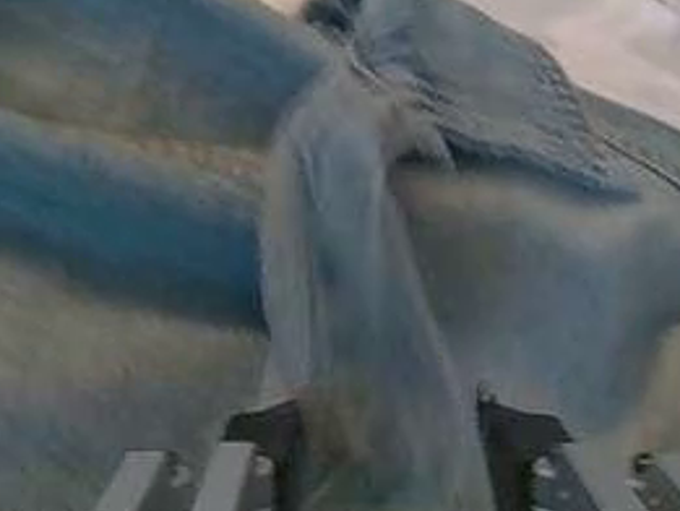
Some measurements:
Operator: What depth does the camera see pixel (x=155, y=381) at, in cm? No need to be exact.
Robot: Depth: 23cm.
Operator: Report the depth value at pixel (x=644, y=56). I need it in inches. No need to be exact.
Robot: That's 22in.
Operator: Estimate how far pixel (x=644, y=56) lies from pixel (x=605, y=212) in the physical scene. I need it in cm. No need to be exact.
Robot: 31cm or so.
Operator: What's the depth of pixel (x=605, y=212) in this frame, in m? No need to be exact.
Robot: The depth is 0.29m.
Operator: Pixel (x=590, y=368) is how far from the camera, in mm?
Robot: That's 268mm.
